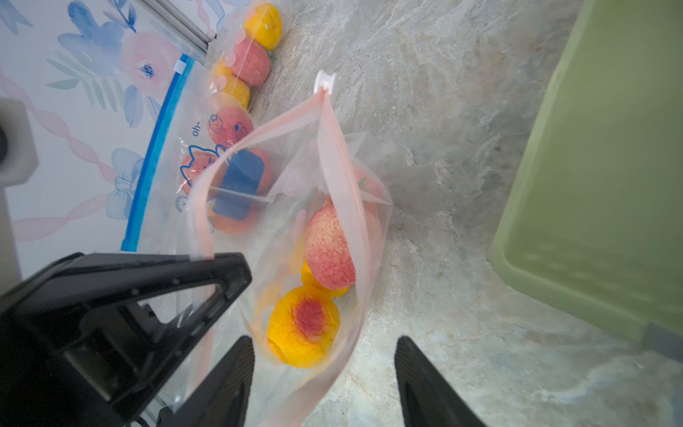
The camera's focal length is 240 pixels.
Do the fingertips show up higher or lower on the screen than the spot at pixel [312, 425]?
higher
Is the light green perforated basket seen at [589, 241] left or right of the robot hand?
right
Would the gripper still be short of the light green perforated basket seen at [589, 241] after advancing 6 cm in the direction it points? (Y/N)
Y
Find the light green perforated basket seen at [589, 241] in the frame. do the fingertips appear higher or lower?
lower
